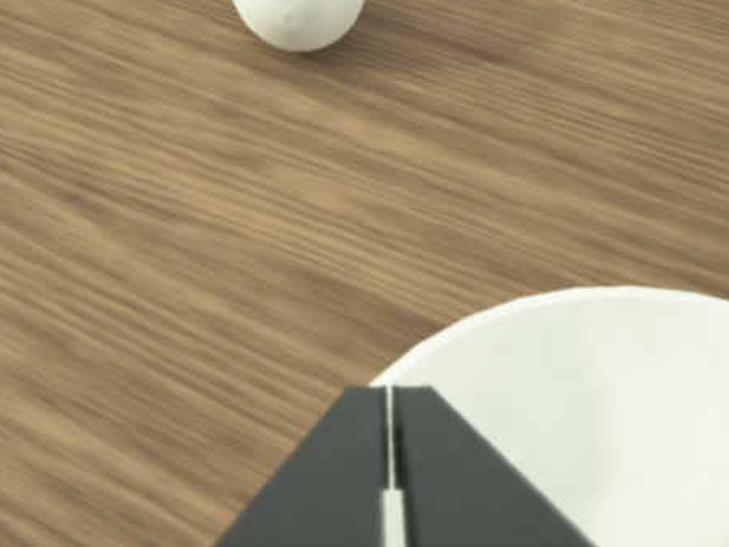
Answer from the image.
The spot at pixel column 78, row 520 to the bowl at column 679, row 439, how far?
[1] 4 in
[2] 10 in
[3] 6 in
[3]

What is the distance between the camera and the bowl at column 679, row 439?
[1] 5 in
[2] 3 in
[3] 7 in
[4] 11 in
[3]

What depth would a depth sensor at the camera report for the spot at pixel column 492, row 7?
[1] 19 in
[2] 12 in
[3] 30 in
[2]

